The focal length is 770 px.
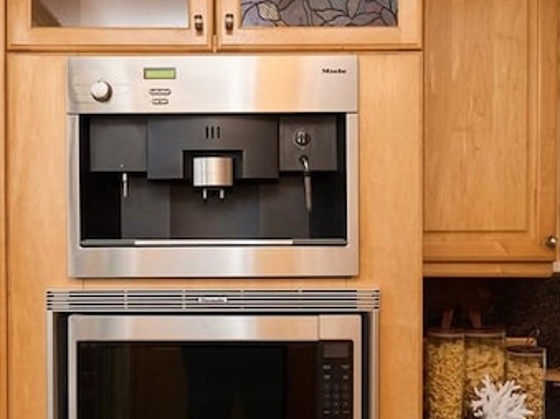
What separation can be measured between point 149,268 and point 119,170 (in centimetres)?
23

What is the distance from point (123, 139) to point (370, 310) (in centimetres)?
67

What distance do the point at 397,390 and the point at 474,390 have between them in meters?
0.46

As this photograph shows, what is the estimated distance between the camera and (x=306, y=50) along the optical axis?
1.71 m

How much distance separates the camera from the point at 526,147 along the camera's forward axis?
6.66 ft

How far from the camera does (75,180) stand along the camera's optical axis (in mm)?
1659

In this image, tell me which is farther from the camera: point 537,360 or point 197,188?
point 537,360

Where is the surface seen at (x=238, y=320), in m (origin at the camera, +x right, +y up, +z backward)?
(-0.09, -0.24, -1.65)

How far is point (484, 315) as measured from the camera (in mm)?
2341

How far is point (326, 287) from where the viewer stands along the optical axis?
1686 millimetres

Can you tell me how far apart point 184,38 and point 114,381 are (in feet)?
2.51

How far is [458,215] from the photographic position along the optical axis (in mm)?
2013

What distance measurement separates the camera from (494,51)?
2.04m

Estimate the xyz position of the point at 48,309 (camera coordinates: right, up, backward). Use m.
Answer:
(-0.50, -0.22, -1.64)

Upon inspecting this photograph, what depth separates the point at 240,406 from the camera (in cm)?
167

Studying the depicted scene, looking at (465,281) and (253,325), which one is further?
(465,281)

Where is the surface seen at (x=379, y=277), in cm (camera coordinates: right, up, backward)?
(22, -15, -170)

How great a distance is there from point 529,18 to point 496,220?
0.53 meters

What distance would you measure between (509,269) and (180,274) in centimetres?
91

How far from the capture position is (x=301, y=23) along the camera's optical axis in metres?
1.72

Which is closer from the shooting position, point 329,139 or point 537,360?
point 329,139
